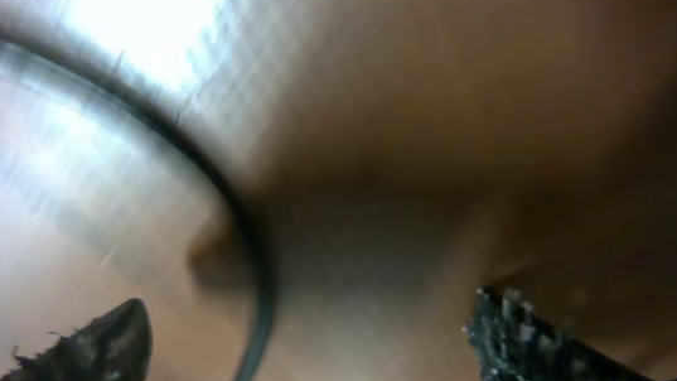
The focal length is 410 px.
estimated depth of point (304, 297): 99 millimeters.
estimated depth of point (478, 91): 67 millimeters.
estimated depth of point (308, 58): 67 millimeters.
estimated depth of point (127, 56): 70 millimeters.
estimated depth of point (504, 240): 83 millimeters.
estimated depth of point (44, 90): 76 millimeters.
